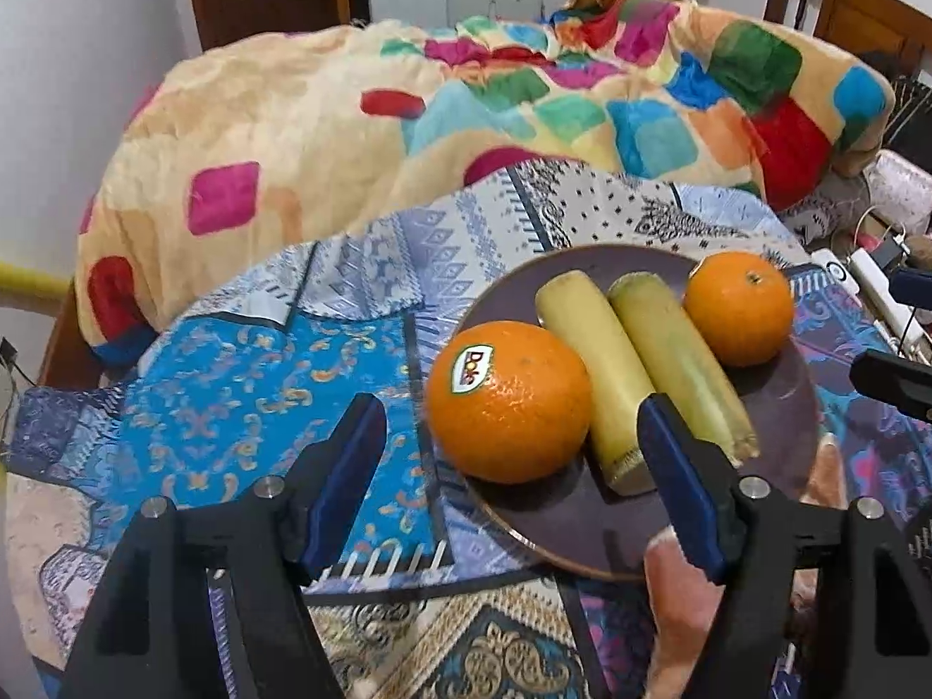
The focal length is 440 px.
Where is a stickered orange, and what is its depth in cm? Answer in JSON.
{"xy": [505, 388], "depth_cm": 14.7}
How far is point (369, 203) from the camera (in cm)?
40.0
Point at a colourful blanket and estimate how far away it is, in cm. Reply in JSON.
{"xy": [266, 144], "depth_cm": 41.8}
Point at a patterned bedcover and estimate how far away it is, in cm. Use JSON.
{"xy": [427, 595], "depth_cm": 14.6}
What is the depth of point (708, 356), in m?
0.181
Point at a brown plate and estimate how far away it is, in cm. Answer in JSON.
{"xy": [584, 528], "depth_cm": 15.9}
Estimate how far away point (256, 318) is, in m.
0.300
